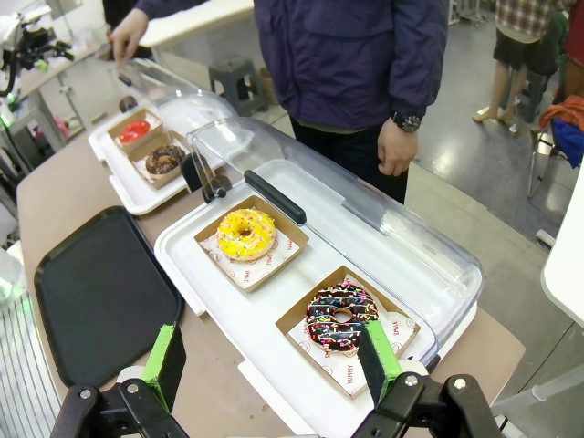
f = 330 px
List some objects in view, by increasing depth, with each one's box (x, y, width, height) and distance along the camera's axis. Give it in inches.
- chocolate sprinkle donut: [306, 282, 73, 69]; 15.7 in
- brown cardboard box: [276, 266, 145, 133]; 17.0 in
- white tray: [154, 160, 283, 277]; 17.9 in
- clear plastic lid: [187, 118, 297, 245]; 18.0 in
- black tray: [35, 207, 147, 179]; 20.1 in
- yellow frosted donut: [217, 209, 59, 52]; 20.7 in
- brown cardboard box: [194, 195, 114, 97]; 21.0 in
- black wristwatch: [391, 111, 31, 22]; 21.9 in
- clear plastic lid: [120, 59, 116, 78]; 22.1 in
- white tray: [89, 112, 135, 103]; 25.5 in
- brown chocolate donut: [146, 145, 39, 30]; 26.7 in
- brown cardboard box: [128, 132, 53, 58]; 28.6 in
- red frosted donut: [119, 120, 32, 23]; 30.4 in
- brown cardboard box: [108, 109, 55, 45]; 33.3 in
- gray plastic stool: [502, 70, 46, 53]; 76.2 in
- gray plastic stool: [209, 57, 59, 60]; 83.3 in

